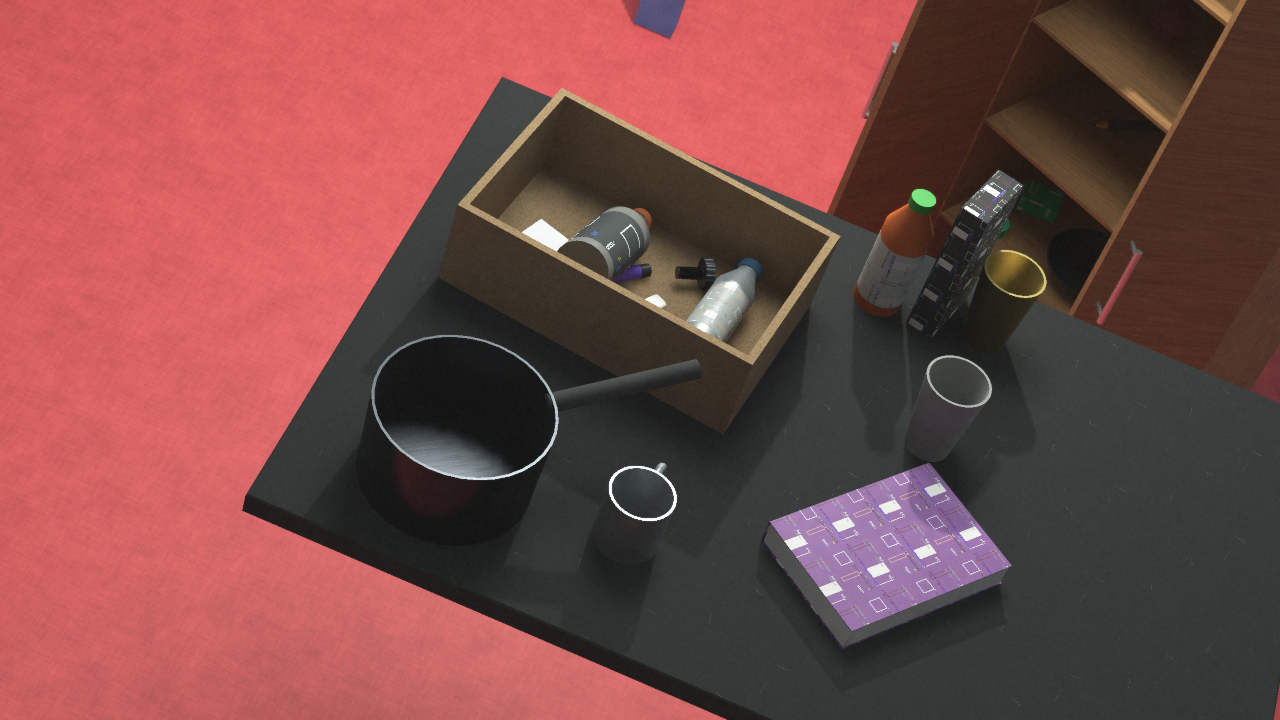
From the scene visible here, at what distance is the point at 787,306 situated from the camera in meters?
2.83

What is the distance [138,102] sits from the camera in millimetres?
4296

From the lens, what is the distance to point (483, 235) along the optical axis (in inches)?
110.83

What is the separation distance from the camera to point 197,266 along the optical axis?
160.39 inches

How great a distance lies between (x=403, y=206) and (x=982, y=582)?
5.889 feet

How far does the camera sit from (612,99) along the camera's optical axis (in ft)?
15.14

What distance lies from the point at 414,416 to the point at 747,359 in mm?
373

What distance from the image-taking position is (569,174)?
10.000ft

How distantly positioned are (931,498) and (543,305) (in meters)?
0.49

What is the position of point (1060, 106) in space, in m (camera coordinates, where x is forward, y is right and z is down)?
(4.194, 0.709, -0.427)

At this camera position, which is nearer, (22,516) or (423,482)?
(423,482)

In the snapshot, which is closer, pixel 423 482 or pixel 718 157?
pixel 423 482

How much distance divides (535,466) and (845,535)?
37.4 cm

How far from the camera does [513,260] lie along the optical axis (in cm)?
281.8

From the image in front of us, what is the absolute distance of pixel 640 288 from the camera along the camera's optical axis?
9.700 feet

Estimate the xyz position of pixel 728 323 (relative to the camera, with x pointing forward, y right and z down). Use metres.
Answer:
(2.890, 0.103, -0.042)

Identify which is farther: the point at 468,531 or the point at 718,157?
the point at 718,157

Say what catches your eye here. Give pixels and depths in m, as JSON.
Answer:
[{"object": "pot", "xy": [469, 433], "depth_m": 2.736}, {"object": "cup", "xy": [946, 406], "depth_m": 2.807}]
